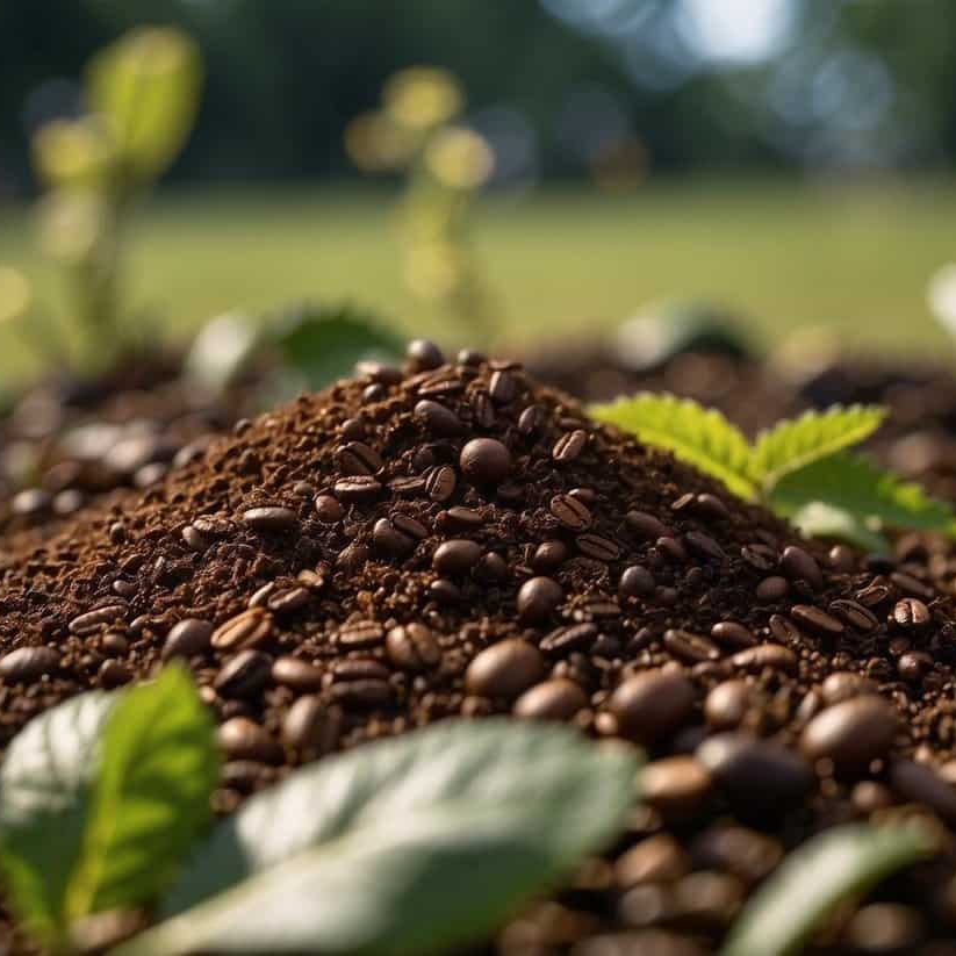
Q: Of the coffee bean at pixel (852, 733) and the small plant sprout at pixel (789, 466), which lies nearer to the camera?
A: the coffee bean
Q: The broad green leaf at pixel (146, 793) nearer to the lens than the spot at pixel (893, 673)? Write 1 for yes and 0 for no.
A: 1
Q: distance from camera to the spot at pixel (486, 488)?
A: about 20 centimetres
